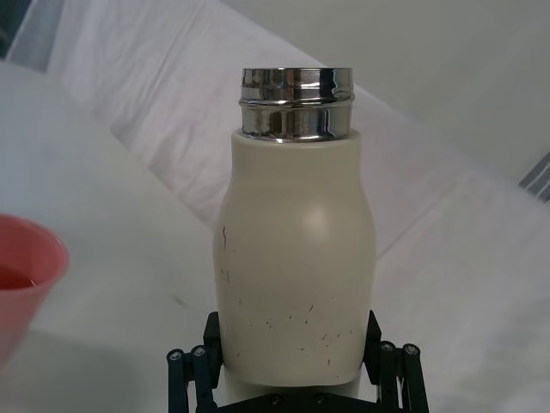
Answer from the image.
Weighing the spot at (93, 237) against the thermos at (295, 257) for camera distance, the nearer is the thermos at (295, 257).
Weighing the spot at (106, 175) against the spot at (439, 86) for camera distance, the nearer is the spot at (106, 175).
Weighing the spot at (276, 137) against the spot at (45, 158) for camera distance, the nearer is the spot at (276, 137).
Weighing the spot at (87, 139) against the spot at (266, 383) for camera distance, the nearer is the spot at (266, 383).
